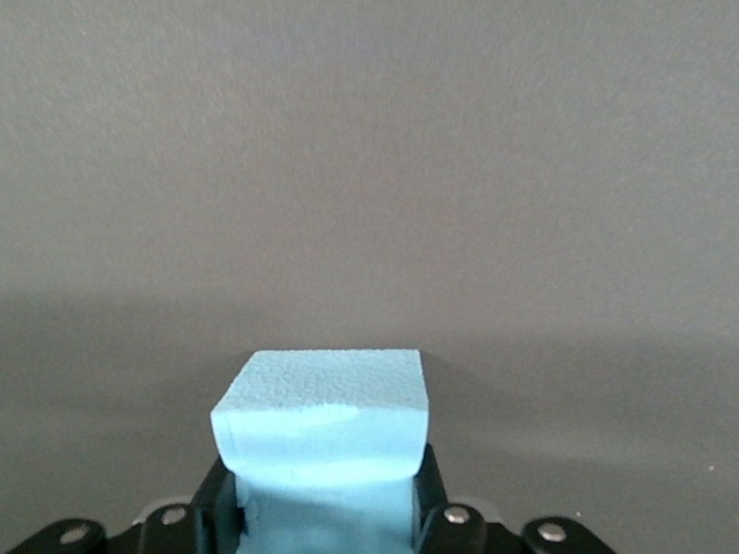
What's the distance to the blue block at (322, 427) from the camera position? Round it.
approximately 5 inches

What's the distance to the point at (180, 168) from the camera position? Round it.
approximately 7 inches

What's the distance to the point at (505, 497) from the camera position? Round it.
approximately 8 inches

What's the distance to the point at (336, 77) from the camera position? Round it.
approximately 7 inches

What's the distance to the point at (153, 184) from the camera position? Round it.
approximately 7 inches

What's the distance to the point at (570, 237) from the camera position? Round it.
approximately 7 inches

